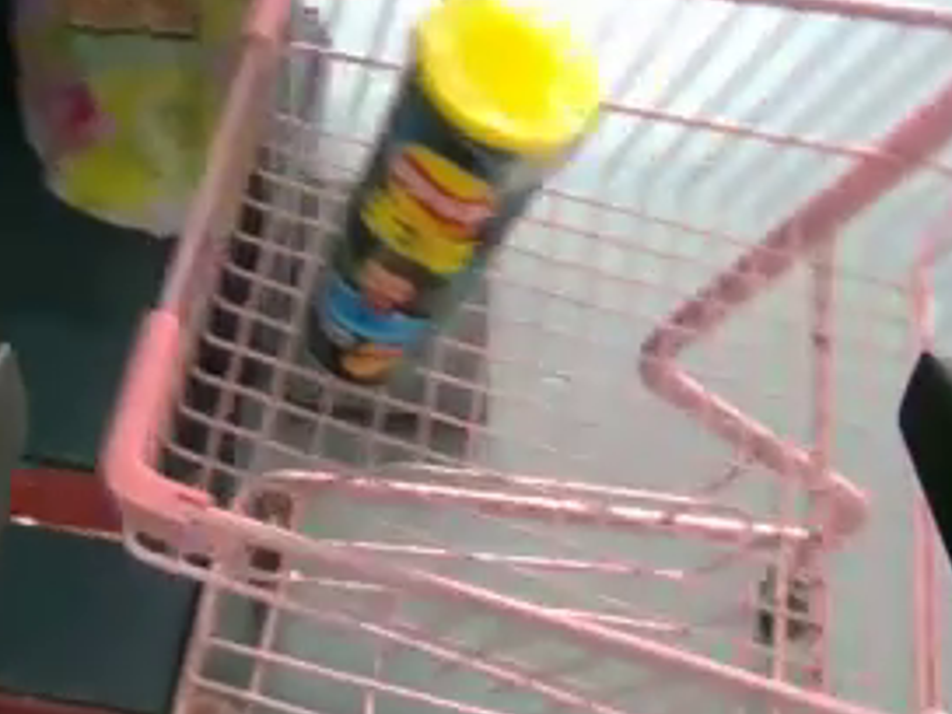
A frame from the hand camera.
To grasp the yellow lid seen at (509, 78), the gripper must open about 7 centimetres.
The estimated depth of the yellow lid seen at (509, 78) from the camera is 39 centimetres.
